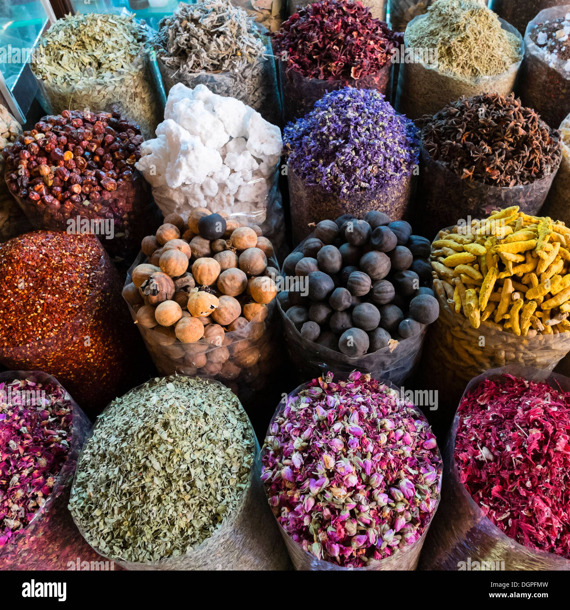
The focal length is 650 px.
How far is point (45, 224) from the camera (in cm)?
96.9
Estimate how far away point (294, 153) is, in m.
0.971
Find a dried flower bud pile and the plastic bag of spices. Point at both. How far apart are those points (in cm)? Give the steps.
Dried flower bud pile: at (351, 471), depth ~ 70.7 cm
Plastic bag of spices: at (176, 482), depth ~ 73.6 cm
Gap in the image plane ~ 19.6 cm
Depth gap = 73.6 - 70.7 = 2.9 cm
Total distance = sqrt(gap in the image plane**2 + depth gap**2) = sqrt(19.6**2 + 2.9**2) = 19.8 cm
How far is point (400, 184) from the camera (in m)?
0.943
